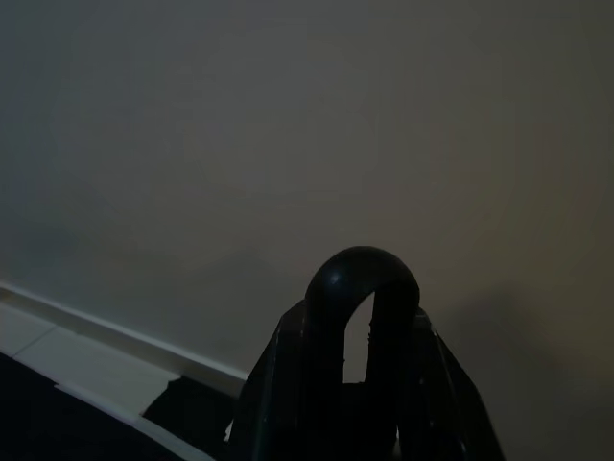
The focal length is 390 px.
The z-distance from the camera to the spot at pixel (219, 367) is 91 cm.
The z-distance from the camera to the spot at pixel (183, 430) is 86 cm.
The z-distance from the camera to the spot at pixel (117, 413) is 91 cm.
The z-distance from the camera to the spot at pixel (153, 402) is 93 cm.
